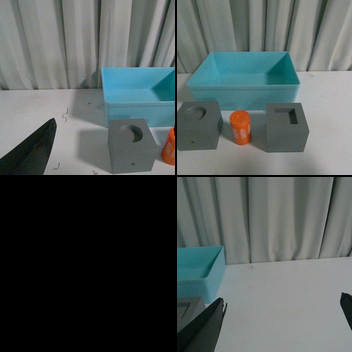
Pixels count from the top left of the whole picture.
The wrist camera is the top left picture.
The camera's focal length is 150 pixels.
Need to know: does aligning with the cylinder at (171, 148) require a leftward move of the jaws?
Nope
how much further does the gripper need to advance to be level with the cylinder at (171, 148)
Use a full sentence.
Depth-wise, along the approach, the cylinder at (171, 148) lies in front of the fingers by 13.1 cm.
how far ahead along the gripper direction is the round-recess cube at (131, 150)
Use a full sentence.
Looking down the gripper's axis, the fingertips are behind the round-recess cube at (131, 150) by 10.6 cm.
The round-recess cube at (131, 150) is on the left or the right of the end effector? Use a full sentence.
Relative to my fingers, the round-recess cube at (131, 150) is on my right.
